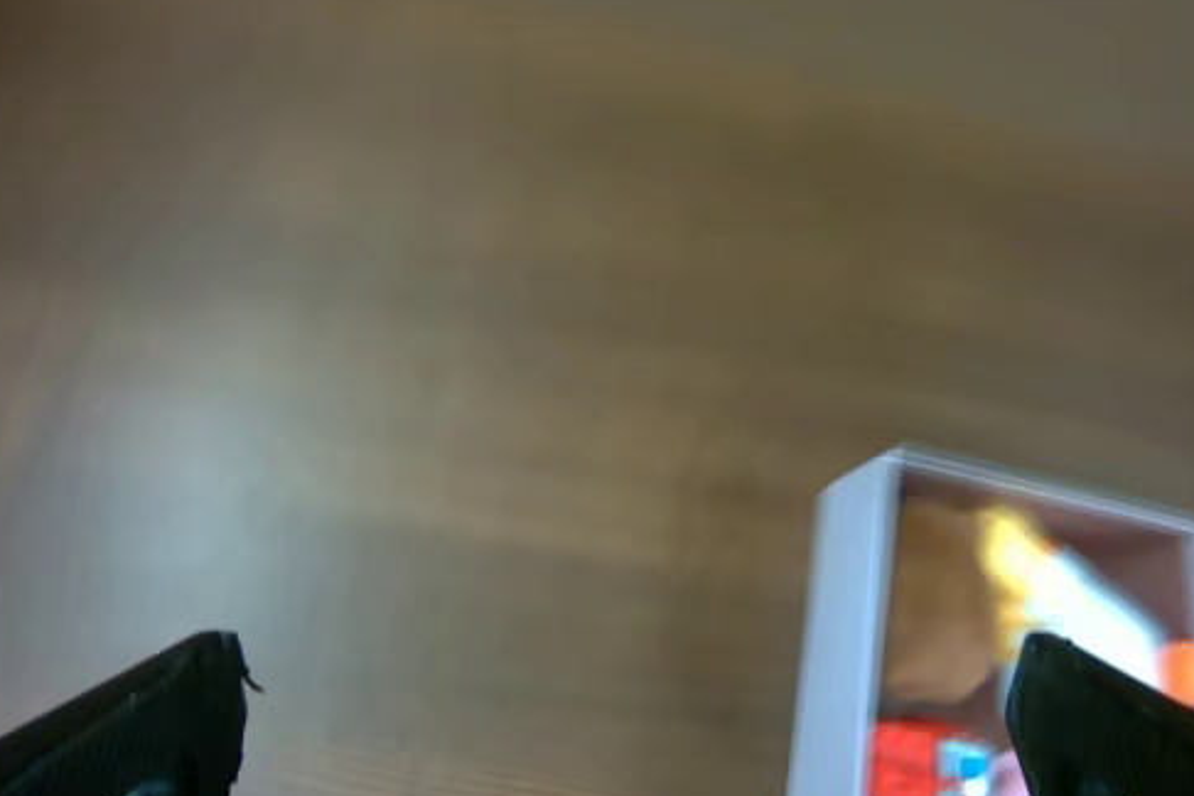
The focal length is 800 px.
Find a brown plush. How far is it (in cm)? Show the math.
Pixel: (939, 654)
Opposite edges: (936, 703), (949, 507)
Apparent span = sqrt((949 - 936)^2 + (703 - 507)^2) = 196 px
Actual span: about 10.0 cm
Depth = focal length * actual span / apparent span = 800 * 10.0 / 196 = 40.8 cm
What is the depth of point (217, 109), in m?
0.527
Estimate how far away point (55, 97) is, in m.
0.513
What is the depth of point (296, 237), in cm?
50.4
